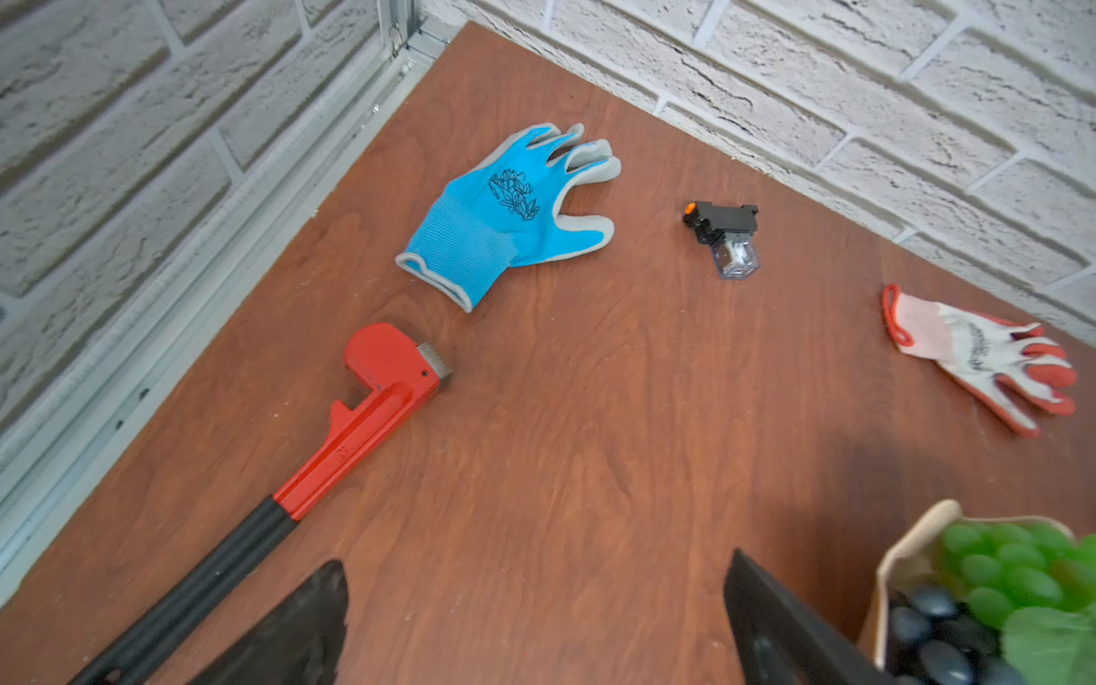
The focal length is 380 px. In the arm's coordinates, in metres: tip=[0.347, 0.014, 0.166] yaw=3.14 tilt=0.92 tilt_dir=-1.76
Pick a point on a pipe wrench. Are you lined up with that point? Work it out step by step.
Pipe wrench: at (385, 378)
Going straight down, the gripper lands at: (480, 550)
Offset right in the picture ≈ -0.066 m
Offset up in the picture ≈ 0.091 m
Picture right, in the arm's axes = (cos(yaw), sin(yaw)) = (cos(3.14), sin(3.14)) = (-1.000, 0.002)
Picture up, in the arm's axes = (-sin(yaw), cos(yaw)) = (-0.002, -1.000)
Move = offset right * picture right + offset up * picture up = -0.066 * (-1.000, 0.002) + 0.091 * (-0.002, -1.000) = (0.066, -0.091) m
Target = tip + move = (0.347, 0.014) + (0.066, -0.091) = (0.413, -0.077) m
Length of the move = sqrt(0.066^2 + (-0.091)^2) = 0.112 m
Lined up (within 0.02 m)? 0.112 >= 0.02, so no
